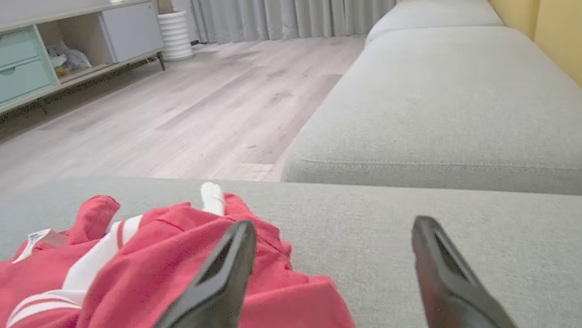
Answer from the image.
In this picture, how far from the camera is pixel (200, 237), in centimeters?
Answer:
Roughly 20.0 centimeters from the viewpoint.
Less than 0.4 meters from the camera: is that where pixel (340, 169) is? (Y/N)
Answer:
N
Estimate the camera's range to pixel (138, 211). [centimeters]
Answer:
I'd say 46.3 centimeters.
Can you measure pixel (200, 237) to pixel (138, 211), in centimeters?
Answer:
29.4 centimeters
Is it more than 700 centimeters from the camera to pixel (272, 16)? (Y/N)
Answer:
N
